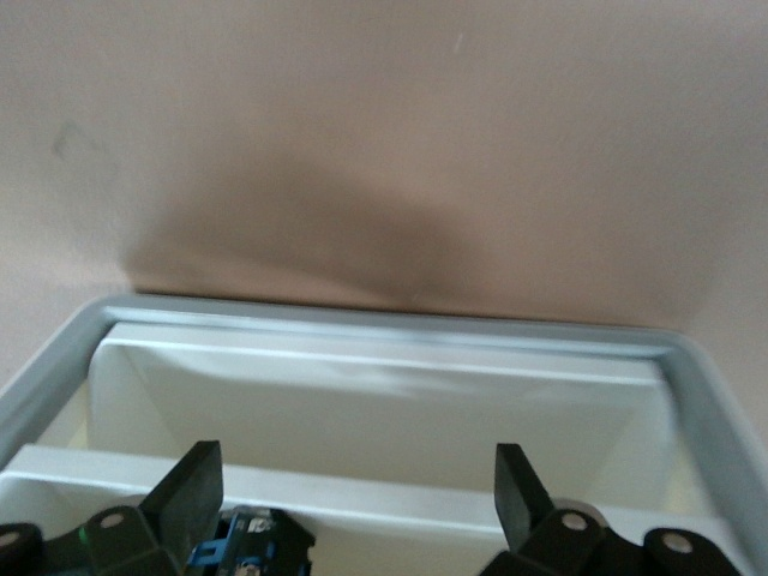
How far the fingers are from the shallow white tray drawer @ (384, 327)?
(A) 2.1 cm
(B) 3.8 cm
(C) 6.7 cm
(C) 6.7 cm
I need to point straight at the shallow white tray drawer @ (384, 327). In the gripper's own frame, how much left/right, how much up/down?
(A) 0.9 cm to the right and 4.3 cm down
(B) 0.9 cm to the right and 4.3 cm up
(B) 0.9 cm to the right and 4.3 cm up
